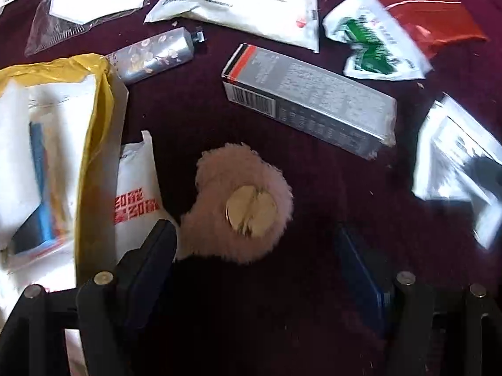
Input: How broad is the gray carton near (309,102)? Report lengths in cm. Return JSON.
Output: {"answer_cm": 3.7}
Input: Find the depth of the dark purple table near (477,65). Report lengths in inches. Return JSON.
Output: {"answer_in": 7.6}
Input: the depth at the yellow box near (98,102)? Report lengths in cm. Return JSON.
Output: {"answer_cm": 11.3}
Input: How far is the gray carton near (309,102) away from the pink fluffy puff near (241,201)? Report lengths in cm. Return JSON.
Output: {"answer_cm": 5.8}
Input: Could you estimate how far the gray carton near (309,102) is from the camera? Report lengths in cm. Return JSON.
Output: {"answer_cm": 12.9}
